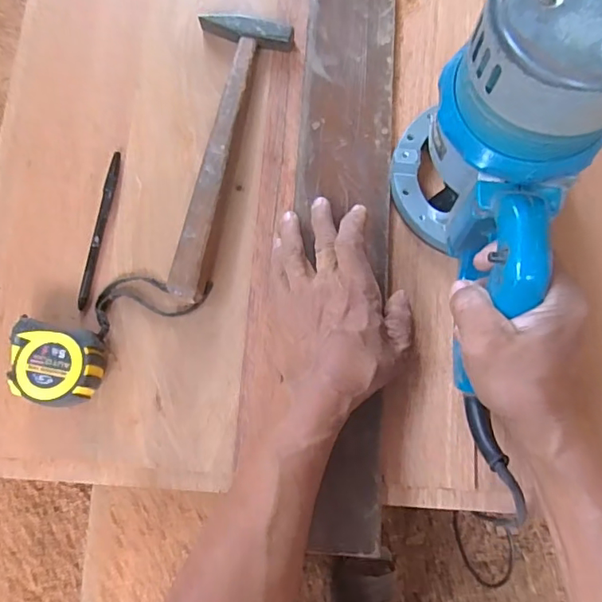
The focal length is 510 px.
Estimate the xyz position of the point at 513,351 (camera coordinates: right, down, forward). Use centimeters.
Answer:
(12.9, 3.1, 31.2)

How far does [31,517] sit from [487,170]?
1.714 ft

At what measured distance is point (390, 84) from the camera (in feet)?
1.584

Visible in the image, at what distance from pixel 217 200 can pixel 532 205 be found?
0.829 ft

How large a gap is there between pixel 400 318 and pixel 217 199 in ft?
0.613

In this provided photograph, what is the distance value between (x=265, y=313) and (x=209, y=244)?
7.7cm

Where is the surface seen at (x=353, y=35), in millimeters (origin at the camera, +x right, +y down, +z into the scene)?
(51, -255, 495)

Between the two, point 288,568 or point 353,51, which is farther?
point 353,51

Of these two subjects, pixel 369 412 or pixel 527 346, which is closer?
pixel 527 346

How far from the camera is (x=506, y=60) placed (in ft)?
0.898

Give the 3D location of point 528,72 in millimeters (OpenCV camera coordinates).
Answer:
(118, -119, 268)

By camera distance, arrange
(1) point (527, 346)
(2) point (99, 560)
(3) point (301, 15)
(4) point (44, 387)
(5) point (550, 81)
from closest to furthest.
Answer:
(5) point (550, 81) → (1) point (527, 346) → (4) point (44, 387) → (2) point (99, 560) → (3) point (301, 15)

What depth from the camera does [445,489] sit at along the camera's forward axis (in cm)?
41.8

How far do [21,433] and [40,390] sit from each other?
6.1cm

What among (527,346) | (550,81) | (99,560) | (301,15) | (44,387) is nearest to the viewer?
(550,81)

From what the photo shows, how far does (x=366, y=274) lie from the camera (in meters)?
0.395

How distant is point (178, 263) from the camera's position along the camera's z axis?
0.433 m

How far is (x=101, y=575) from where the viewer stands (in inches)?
17.73

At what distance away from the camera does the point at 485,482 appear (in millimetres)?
419

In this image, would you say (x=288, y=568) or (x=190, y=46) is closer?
(x=288, y=568)

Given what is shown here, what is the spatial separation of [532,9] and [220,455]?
1.218 feet

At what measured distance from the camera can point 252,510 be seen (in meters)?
0.326

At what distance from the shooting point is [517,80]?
27.6 centimetres
